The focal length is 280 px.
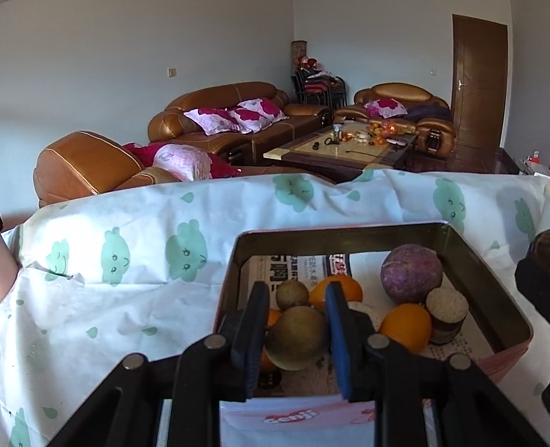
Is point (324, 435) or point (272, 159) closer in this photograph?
point (324, 435)

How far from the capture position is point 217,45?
2.726 m

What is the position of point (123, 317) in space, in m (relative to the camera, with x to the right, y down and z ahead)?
(-0.138, 0.084, 0.209)

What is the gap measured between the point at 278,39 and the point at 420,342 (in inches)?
177.87

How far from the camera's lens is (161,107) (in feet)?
7.924

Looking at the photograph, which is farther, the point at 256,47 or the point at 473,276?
the point at 256,47

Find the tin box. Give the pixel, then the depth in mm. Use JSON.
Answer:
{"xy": [496, 304], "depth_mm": 146}

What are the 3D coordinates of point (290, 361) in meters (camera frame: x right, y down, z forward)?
(0.005, 0.053, 0.096)

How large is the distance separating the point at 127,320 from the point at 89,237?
12.5cm

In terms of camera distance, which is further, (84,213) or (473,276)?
(84,213)

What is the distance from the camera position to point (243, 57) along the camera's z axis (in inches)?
123.25

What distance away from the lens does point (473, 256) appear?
179 mm

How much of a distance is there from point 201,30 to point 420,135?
283.7cm

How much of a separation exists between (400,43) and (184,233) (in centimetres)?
440.5

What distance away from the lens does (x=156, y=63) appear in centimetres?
218.7

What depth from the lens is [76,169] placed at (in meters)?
0.919

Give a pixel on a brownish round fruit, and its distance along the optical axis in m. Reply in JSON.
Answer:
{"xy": [298, 338], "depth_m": 0.095}

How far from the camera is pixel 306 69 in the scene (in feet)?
12.166

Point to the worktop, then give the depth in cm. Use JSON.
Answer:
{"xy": [126, 273], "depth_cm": 25.6}

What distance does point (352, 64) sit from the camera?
3656 mm
